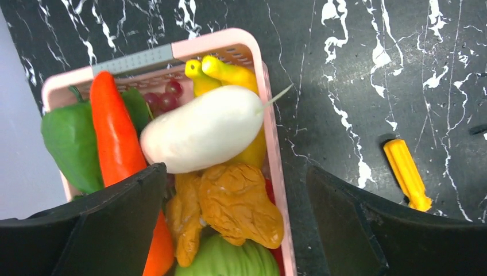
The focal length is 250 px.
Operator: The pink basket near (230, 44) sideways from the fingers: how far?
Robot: Left 0.004 meters
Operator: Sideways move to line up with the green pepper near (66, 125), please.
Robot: Left 0.130 meters
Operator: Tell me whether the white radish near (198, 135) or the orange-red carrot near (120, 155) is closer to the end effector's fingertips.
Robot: The white radish
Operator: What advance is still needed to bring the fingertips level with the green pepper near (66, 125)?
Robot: About 0.048 meters
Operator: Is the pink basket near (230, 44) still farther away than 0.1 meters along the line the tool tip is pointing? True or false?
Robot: False
